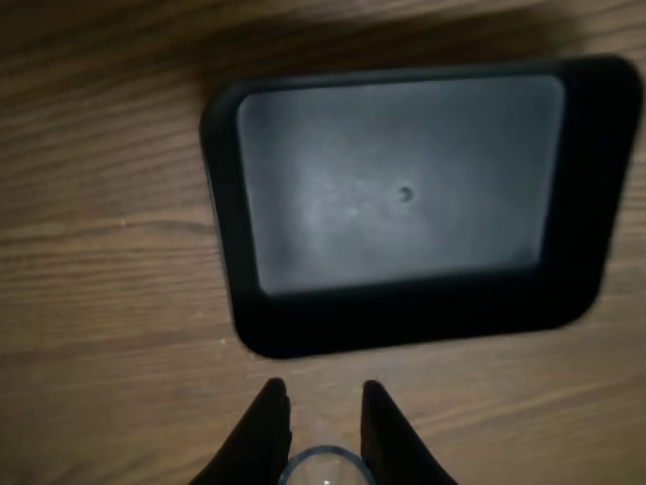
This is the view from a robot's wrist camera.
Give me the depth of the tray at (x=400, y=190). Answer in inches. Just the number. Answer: 9.0
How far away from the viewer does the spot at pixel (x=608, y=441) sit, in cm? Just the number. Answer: 32.9
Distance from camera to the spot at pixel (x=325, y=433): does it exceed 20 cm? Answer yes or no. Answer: Yes
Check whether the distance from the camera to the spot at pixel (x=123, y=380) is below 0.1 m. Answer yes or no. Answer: No
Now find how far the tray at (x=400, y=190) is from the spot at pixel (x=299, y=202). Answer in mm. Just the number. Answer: 53
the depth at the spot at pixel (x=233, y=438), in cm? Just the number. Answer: 7.0
